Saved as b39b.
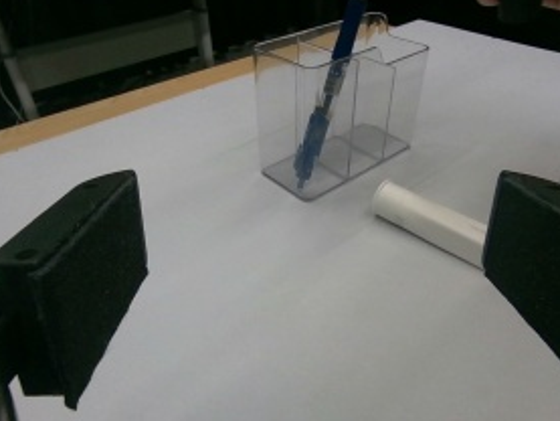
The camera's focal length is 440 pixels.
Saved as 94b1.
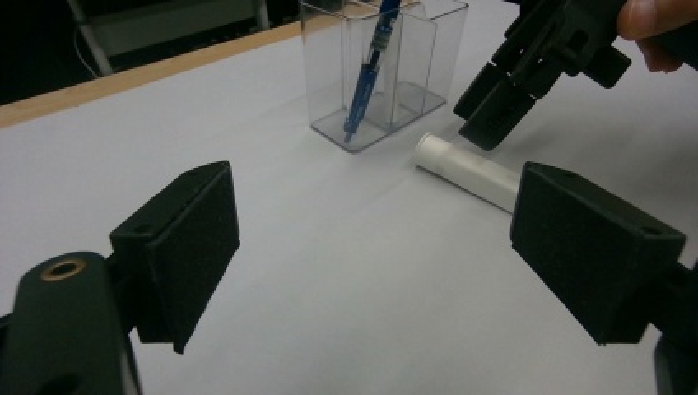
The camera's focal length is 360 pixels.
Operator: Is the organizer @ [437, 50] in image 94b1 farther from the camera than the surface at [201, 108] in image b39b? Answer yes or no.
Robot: no
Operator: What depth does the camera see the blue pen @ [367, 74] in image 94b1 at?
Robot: about 24.7 cm
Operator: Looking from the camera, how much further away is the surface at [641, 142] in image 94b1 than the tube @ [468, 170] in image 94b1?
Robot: about 5.6 cm
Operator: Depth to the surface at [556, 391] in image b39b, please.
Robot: about 20.6 cm
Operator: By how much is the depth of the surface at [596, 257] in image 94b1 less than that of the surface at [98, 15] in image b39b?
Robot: 186.9 cm
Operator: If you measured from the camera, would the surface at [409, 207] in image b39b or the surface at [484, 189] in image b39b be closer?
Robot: the surface at [409, 207] in image b39b
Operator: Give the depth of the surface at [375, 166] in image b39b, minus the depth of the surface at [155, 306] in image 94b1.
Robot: 29.3 cm
